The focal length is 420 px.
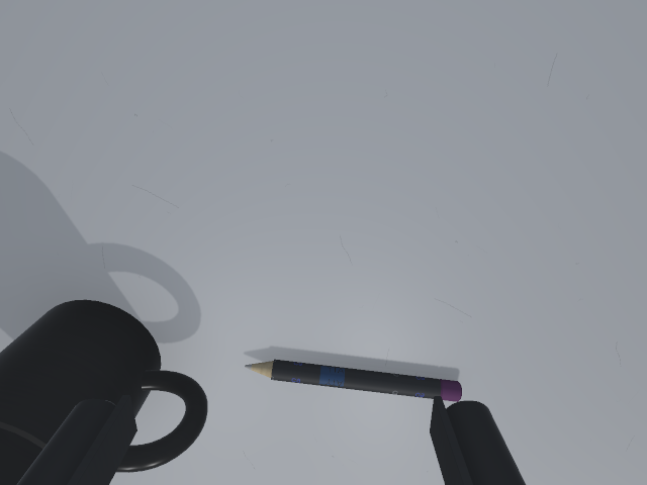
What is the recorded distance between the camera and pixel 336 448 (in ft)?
0.821

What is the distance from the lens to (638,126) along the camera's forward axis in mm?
173

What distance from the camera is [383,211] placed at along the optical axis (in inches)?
7.53

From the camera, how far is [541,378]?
0.225m

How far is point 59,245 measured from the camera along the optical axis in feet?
0.669

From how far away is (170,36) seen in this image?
6.54 inches

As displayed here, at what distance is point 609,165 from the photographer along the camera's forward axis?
0.179 m

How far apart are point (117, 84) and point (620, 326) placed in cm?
25.7

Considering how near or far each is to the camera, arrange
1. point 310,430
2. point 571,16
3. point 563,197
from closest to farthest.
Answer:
point 571,16 < point 563,197 < point 310,430

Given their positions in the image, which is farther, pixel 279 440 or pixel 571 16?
pixel 279 440

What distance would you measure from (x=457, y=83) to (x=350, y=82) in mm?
43

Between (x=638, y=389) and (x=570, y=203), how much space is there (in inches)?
4.65

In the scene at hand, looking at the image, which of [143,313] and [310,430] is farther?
[310,430]

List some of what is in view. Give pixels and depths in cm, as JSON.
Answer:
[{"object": "pen", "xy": [359, 379], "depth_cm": 21.8}, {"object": "mug", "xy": [83, 369], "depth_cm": 17.9}]

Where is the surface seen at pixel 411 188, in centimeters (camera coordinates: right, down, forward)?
(3.9, -2.4, 18.6)

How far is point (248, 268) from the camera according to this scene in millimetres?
205

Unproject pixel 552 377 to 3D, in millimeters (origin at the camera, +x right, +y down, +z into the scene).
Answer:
(121, 71, 224)

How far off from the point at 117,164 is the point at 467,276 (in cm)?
16.8
